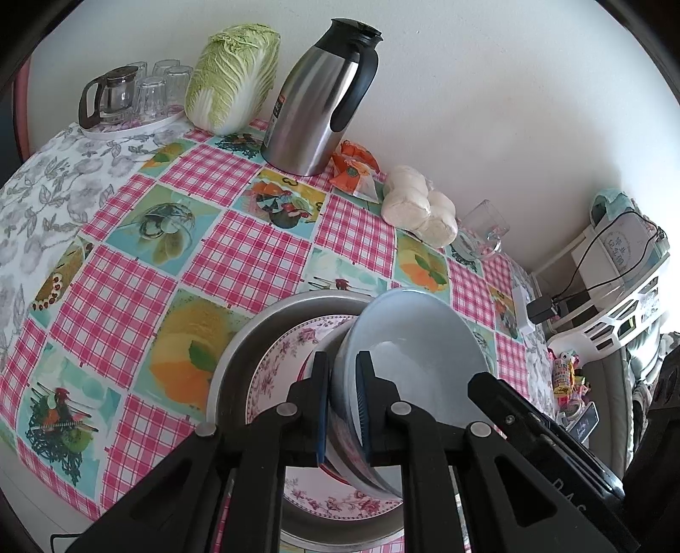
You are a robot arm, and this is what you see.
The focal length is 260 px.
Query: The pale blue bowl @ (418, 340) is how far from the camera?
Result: about 15.2 centimeters
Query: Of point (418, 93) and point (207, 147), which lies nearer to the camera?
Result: point (207, 147)
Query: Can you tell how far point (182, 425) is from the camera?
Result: about 17.5 centimeters
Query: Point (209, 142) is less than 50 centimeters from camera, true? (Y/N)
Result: Y
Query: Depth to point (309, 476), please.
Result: about 16.9 centimeters
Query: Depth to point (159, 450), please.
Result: about 15.1 centimeters
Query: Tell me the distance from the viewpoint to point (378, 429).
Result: about 7.2 centimeters
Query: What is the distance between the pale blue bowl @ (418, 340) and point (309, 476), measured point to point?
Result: about 13.8 centimeters
